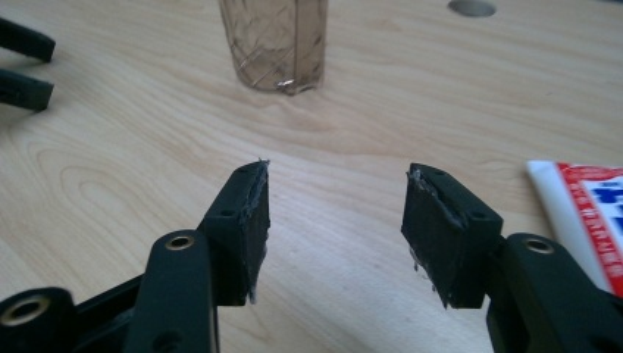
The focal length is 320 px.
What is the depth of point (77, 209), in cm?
18.3
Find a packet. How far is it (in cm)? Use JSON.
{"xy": [587, 214], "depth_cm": 14.5}
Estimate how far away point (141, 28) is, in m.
0.331
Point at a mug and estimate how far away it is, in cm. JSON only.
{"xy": [275, 44], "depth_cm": 22.2}
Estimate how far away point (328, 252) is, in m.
0.162
